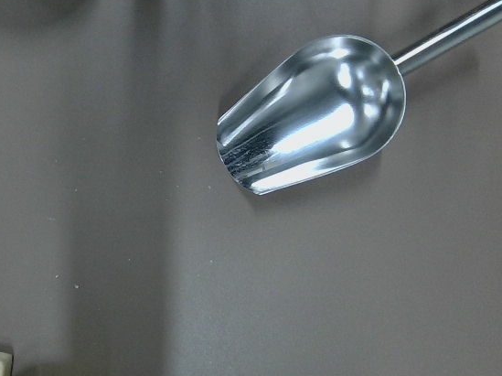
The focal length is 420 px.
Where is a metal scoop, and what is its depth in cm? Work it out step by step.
Position in the image: (325, 110)
Edges: (348, 36), (384, 145)
Apparent size = √((384 - 348)² + (145 - 36)²) = 115 px
True size ≈ 8.8 cm
Depth = focal length × true size / apparent size = 420 × 8.8 / 115 = 32.1 cm
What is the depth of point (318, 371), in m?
0.362
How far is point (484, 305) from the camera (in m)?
0.357
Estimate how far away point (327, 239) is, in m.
0.360
